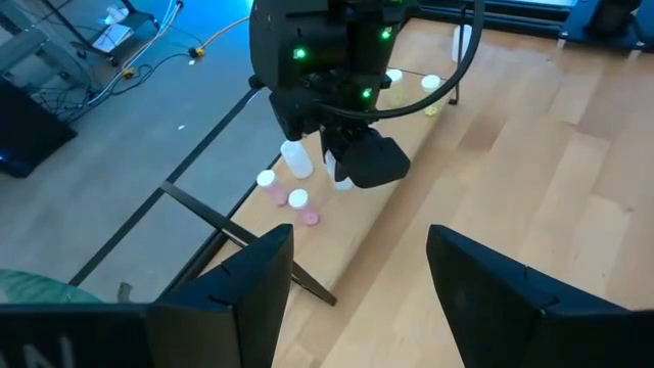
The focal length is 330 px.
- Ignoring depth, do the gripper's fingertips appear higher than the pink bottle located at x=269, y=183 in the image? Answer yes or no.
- No
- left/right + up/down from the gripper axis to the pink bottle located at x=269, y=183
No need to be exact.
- Left 0.10 metres and down 0.10 metres
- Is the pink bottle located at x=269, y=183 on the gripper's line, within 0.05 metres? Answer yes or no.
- No
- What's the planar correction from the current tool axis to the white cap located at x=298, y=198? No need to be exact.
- Left 0.05 metres and down 0.10 metres
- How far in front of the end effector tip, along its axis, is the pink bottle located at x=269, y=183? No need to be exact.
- Around 0.33 metres
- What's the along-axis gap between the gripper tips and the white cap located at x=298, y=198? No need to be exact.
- Around 0.30 metres
